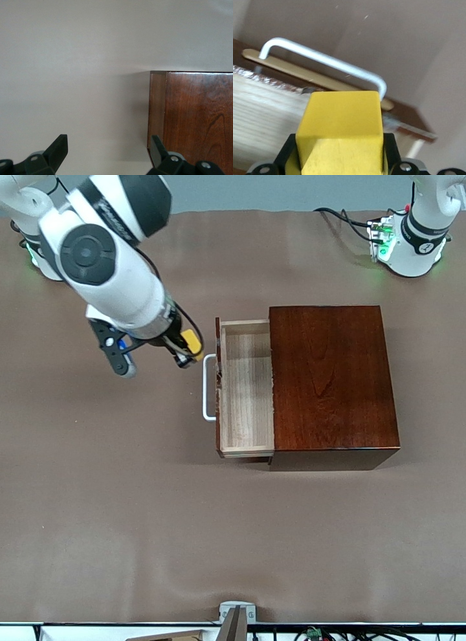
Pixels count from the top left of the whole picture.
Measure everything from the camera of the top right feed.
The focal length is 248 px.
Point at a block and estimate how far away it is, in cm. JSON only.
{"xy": [340, 143], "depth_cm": 13.4}
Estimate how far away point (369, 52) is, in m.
0.47
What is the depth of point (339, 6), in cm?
43.4
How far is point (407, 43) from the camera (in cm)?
46.7
